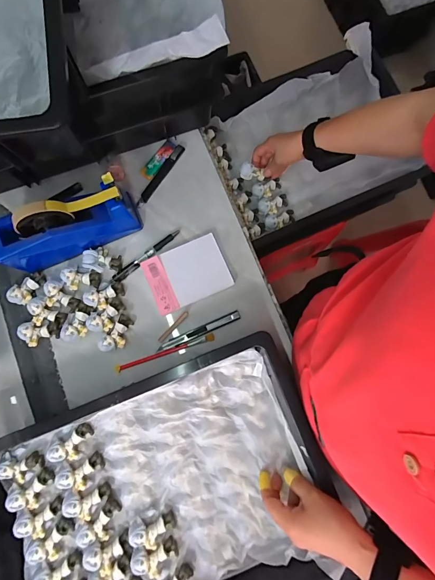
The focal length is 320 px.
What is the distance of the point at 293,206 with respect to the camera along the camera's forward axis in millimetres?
659

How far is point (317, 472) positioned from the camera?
439mm

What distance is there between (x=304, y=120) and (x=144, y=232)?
0.442 m

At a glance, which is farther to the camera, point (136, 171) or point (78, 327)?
point (136, 171)

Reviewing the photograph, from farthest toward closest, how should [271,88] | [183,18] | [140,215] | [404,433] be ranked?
[271,88], [140,215], [183,18], [404,433]

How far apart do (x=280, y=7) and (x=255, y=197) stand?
106.4 cm

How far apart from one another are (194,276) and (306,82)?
466 millimetres

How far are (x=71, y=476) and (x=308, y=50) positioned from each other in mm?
1584

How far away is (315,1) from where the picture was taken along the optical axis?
1135 millimetres

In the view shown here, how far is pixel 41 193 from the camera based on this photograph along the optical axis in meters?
0.535

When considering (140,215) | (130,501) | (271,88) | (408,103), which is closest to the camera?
(408,103)

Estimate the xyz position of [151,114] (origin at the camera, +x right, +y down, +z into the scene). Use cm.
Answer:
(-10.5, -27.9, 48.0)

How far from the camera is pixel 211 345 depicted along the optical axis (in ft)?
1.720

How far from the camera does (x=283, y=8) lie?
3.846 feet

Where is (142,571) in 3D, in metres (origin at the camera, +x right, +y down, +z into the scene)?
(-0.098, 0.362, 0.448)

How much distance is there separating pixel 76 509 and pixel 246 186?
1.965ft

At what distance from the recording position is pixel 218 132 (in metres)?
0.664

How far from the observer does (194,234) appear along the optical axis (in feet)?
1.796

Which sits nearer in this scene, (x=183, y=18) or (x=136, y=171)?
(x=183, y=18)

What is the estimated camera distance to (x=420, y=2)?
95.6 cm

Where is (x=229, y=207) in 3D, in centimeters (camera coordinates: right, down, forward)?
(2.1, -15.0, 56.1)

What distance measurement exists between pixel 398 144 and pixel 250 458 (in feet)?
1.503
